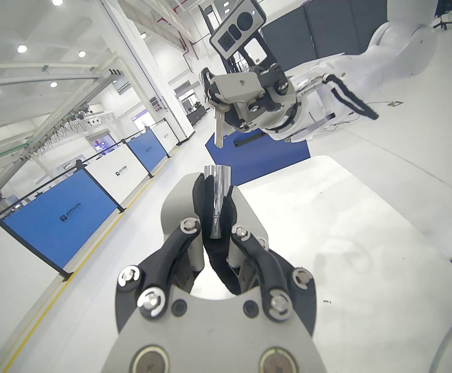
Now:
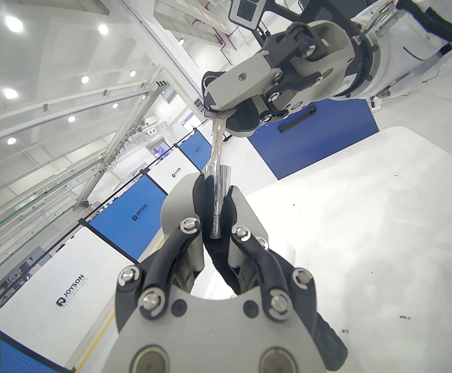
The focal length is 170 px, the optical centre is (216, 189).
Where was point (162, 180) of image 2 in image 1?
[103, 177]
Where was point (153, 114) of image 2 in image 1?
[99, 102]
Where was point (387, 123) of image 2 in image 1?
[317, 152]
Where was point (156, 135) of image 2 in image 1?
[100, 126]
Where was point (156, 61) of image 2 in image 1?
[113, 47]
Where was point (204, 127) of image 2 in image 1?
[158, 127]
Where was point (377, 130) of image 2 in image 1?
[309, 156]
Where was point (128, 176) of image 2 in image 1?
[57, 168]
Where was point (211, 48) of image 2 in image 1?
[173, 50]
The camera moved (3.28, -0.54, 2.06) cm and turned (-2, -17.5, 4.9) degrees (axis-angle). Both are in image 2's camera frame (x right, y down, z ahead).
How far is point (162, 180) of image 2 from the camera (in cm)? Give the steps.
Match in image 1: (103, 177)
Lens distortion: small
Without the rotation = (103, 177) rotated by (2, 17.5, -4.9) degrees = (166, 179)
Disparity in x = 166 − 162 = 4 px, too small to triangulate
Depth ≈ 391.1 cm
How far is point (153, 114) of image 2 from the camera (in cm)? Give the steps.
Match in image 1: (99, 102)
Lens distortion: too large to triangulate
Depth ≈ 680.2 cm
